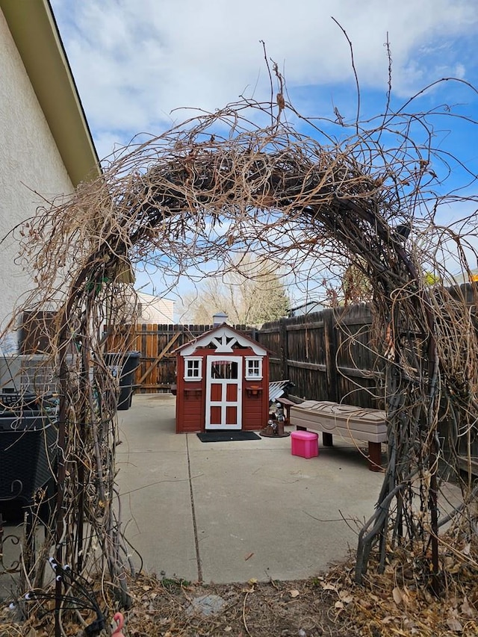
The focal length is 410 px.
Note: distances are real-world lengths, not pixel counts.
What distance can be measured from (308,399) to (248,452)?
2.76 m

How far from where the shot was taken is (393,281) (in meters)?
2.17

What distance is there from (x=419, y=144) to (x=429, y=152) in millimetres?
68

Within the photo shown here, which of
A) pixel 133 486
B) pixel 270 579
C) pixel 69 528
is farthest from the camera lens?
pixel 133 486

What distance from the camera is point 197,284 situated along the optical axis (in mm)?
2436

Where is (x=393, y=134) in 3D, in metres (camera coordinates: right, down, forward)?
(0.78, -0.92, 2.03)

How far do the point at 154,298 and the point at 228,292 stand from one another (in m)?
14.7

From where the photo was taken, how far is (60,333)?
5.90 ft

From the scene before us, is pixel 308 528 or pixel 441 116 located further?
pixel 308 528

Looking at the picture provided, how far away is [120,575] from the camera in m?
1.89

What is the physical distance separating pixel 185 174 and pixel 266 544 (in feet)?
7.56

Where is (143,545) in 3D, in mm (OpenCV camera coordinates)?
(-621, 1469, 2627)

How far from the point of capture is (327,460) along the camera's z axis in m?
4.55

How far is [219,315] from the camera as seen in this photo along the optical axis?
21.8ft

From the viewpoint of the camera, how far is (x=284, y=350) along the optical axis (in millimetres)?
8812

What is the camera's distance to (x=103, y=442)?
194 cm

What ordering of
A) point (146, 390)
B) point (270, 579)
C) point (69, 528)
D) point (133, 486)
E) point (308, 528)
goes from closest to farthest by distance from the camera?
point (69, 528), point (270, 579), point (308, 528), point (133, 486), point (146, 390)

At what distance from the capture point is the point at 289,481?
3.84 meters

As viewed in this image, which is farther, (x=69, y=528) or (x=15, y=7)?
(x=15, y=7)

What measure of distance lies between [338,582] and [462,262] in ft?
5.96

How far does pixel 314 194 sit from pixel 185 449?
12.9ft

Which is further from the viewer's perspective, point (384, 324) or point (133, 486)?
point (133, 486)

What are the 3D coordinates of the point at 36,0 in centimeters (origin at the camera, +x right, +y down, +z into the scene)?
(-212, -334, 427)
